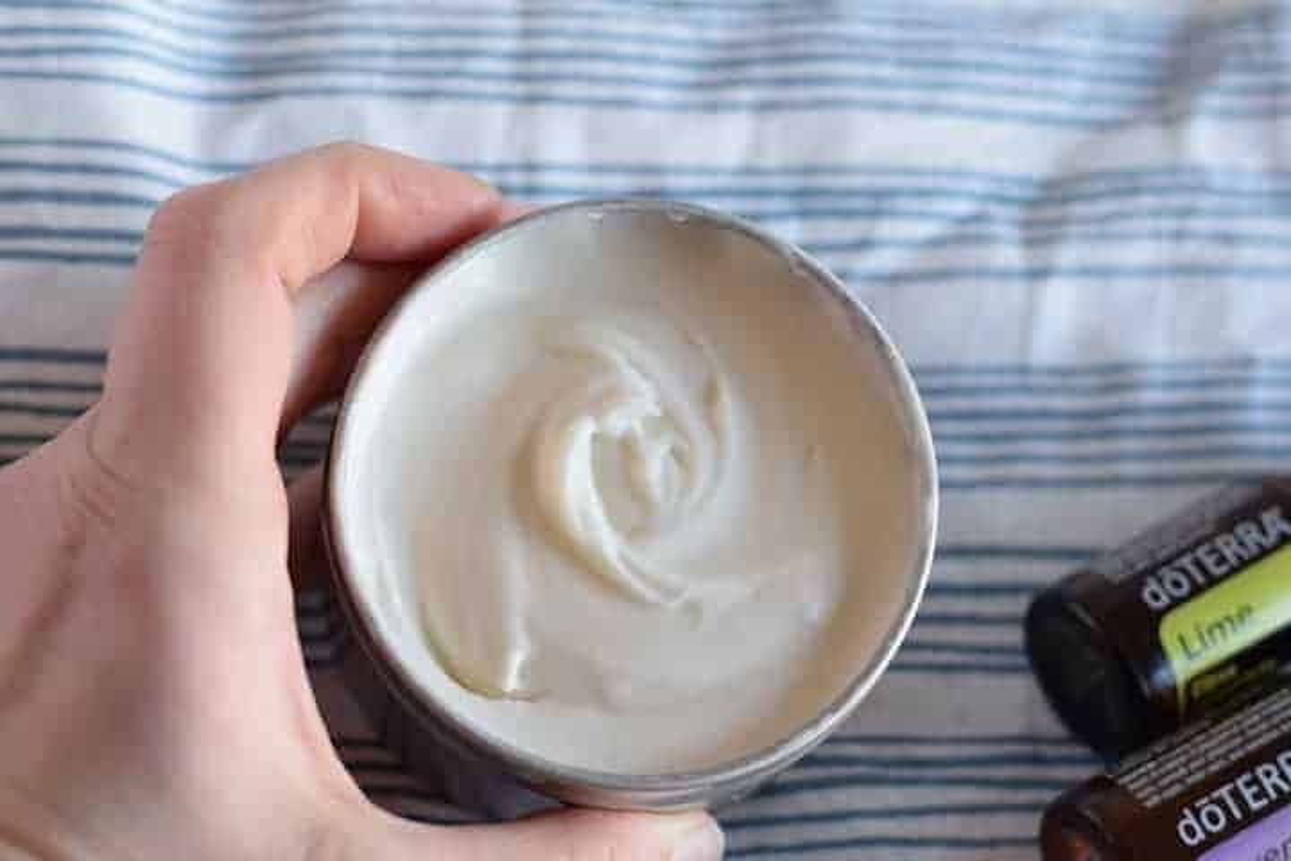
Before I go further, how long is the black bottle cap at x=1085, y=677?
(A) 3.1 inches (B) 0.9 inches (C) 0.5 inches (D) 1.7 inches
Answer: (B) 0.9 inches
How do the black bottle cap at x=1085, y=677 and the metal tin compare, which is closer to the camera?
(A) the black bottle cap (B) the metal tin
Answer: (B) the metal tin
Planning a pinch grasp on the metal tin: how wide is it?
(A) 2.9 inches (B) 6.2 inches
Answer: (A) 2.9 inches
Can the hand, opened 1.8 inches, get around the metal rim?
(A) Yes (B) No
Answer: (B) No
